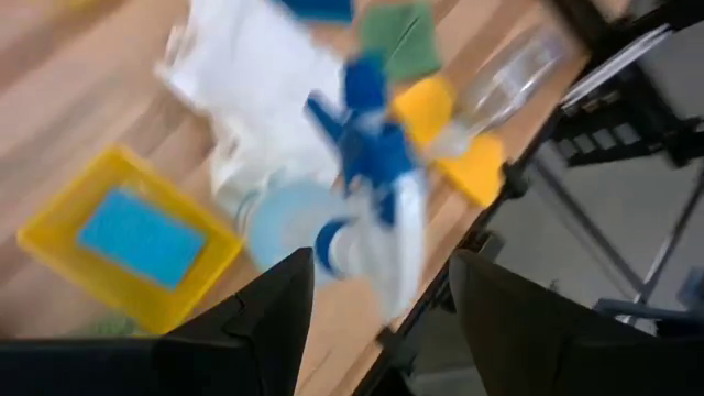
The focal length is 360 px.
How far off is pixel (479,330) from whoever took this picture?
a) 86mm
b) 43mm
a)
How far is pixel (46,109) away from pixel (598,254)?
a) 2256mm
b) 6062mm
c) 3698mm
a)
Guess how far pixel (598,176) is from the lens.
a) 3029mm
b) 1233mm
c) 1932mm
d) 786mm
c)
Which is nearer to the camera, would you say: pixel (685,133) or pixel (574,243)?
a) pixel (685,133)
b) pixel (574,243)
a)
Checking: how far is pixel (46,109) from my camera right now?
a) 213mm
b) 127mm
c) 356mm
c)
